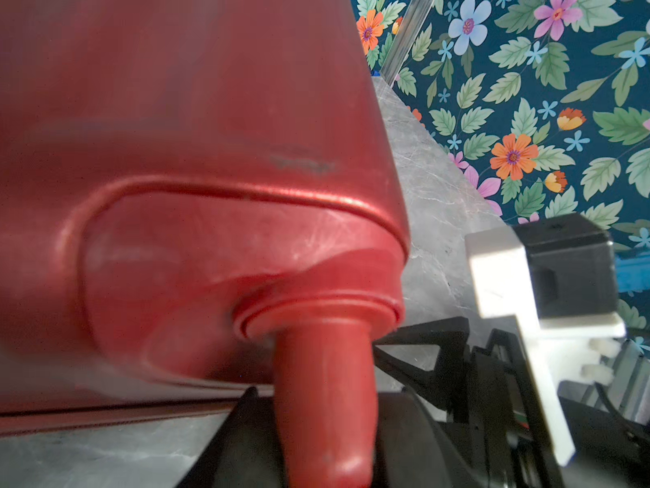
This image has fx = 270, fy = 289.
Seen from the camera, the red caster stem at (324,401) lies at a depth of 2.3 inches.
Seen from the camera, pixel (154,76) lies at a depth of 2.5 inches.
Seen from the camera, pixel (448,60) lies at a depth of 23.3 inches.
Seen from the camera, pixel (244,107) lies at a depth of 2.5 inches.
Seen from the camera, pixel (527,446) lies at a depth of 4.8 inches.
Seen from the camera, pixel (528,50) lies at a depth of 18.9 inches.
